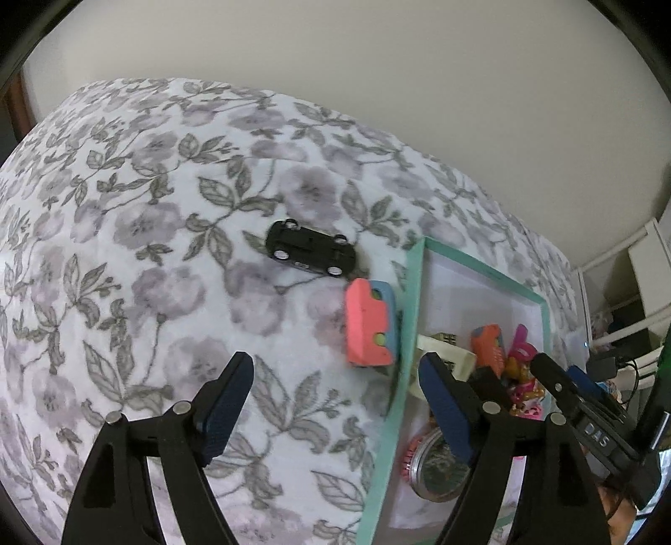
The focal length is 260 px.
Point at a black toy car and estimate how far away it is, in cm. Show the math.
Location: (294, 245)
Endpoints: (267, 234), (355, 262)
Size in pixels = sqrt((355 - 267)^2 + (262 - 234)^2) = 92 px
Actual size: about 7.4 cm
Depth = focal length * actual size / size in pixels = 260 * 7.4 / 92 = 20.9 cm
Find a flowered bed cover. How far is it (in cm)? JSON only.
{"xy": [141, 201], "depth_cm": 19.3}
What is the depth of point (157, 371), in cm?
15.2
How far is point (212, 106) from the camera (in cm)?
26.6
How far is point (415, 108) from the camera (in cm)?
29.8
